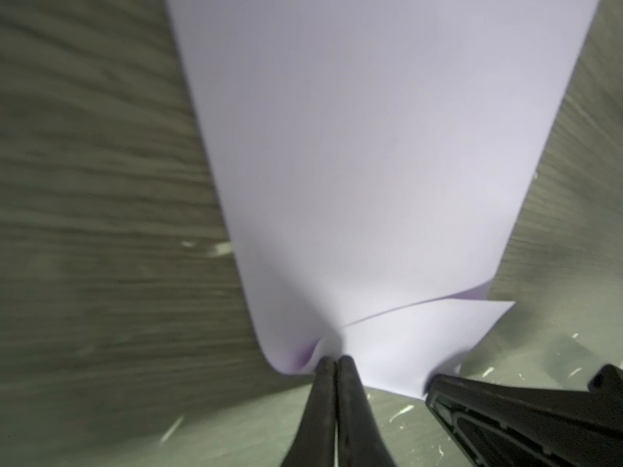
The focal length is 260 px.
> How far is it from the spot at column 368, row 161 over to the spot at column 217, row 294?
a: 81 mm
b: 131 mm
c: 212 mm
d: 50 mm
d
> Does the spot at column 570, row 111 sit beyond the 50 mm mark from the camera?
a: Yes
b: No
a
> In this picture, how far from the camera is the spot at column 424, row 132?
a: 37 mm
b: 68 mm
b
